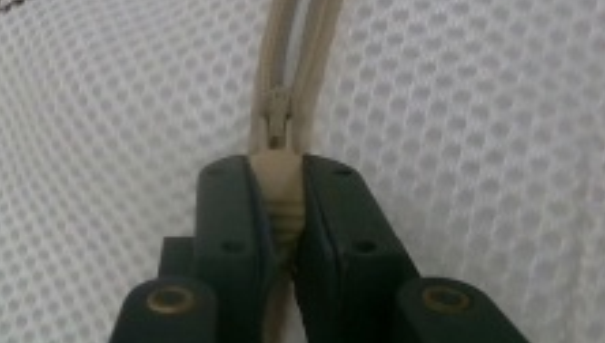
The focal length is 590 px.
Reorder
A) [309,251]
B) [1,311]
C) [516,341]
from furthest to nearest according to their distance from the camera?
[1,311] → [309,251] → [516,341]

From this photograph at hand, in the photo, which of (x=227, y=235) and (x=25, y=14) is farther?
(x=25, y=14)

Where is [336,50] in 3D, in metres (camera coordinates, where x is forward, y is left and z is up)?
(0.119, -0.006, 0.024)

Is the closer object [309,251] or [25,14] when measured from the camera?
[309,251]

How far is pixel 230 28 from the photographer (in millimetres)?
131

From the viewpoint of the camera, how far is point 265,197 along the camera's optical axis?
0.100m

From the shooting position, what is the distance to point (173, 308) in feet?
0.217

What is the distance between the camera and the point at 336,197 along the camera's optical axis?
0.091m

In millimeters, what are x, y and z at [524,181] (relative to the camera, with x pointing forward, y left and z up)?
(105, -36, -2)

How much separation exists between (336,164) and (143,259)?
0.047m

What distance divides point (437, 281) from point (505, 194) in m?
0.035

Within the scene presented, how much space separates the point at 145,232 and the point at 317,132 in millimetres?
42

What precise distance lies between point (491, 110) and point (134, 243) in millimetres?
74

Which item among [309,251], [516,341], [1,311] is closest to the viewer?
[516,341]

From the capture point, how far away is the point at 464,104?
11.0 centimetres

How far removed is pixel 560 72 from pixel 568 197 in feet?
0.087

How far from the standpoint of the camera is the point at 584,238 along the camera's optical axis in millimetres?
126

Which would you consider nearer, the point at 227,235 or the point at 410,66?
the point at 227,235

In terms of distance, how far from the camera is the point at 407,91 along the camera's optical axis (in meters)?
0.112

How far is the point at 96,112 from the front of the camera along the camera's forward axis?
14.5 centimetres

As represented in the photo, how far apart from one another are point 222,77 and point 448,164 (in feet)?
0.164

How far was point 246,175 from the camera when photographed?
0.097 m

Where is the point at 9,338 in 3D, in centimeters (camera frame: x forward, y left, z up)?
(12.3, 6.5, -3.7)
